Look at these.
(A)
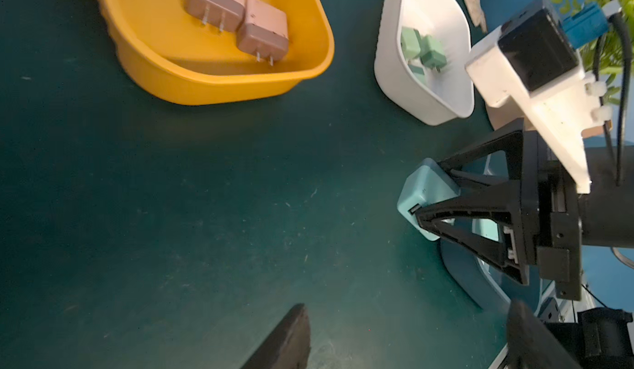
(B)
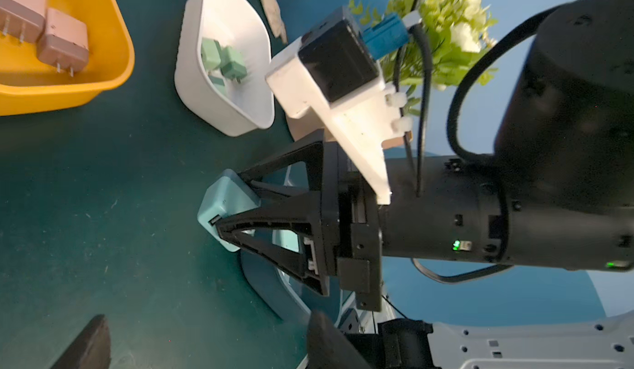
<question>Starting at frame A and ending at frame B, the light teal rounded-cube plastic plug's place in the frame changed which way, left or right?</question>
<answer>left</answer>
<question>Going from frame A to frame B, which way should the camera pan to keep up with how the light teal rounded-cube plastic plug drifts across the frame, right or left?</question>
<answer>left</answer>
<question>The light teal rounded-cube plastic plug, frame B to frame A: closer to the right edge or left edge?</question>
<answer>right edge</answer>
